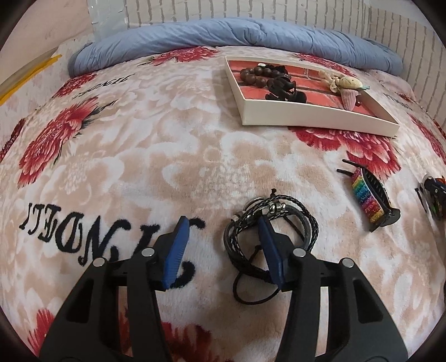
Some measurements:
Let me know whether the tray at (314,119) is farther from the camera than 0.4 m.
nope
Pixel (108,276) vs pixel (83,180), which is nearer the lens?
Pretty sure it's pixel (108,276).
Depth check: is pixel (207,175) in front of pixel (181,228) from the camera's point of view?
nope
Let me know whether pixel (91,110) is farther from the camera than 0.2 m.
yep
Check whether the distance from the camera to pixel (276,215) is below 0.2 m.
yep
